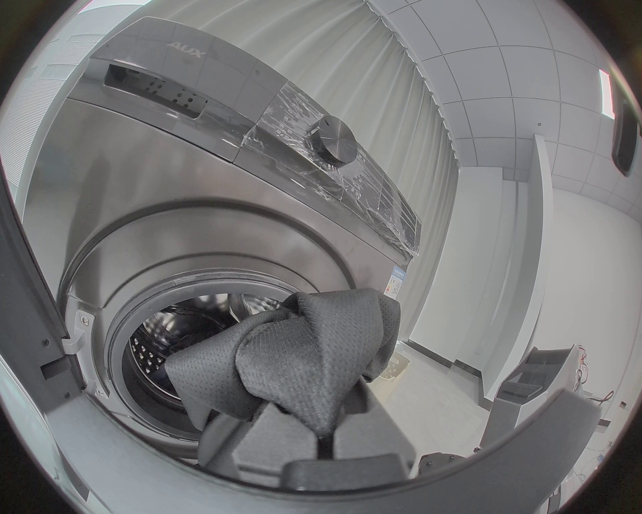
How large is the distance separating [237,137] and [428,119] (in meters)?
2.090

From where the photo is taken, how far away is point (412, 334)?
2.096 meters

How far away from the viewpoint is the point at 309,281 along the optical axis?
0.225 metres

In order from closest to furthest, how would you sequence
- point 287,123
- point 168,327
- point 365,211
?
point 287,123
point 365,211
point 168,327

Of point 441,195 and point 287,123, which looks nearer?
point 287,123

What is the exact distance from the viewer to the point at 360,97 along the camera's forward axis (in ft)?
2.556

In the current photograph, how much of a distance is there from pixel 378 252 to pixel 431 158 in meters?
1.832

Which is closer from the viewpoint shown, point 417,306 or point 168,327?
point 168,327

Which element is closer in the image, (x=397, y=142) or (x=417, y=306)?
(x=397, y=142)

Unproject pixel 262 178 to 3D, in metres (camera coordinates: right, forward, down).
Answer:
(-0.054, 0.150, -0.073)

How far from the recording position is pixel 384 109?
90.9 cm

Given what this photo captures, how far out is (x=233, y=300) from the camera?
0.432 meters

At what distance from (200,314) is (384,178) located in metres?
0.525

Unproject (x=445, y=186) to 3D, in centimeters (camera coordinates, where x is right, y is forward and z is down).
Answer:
(154.5, 178.4, -87.4)

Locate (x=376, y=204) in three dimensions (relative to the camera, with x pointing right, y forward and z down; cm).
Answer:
(8.1, 24.2, -7.5)

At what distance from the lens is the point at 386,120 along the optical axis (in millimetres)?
942

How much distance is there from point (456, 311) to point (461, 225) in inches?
46.27

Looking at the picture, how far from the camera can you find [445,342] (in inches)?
69.97

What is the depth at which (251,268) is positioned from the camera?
17.7 cm

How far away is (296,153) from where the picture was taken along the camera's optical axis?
0.508 ft

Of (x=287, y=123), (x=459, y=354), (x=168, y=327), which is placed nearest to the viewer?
(x=287, y=123)

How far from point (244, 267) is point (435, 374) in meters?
2.129

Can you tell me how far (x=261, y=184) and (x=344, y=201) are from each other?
10.2 cm
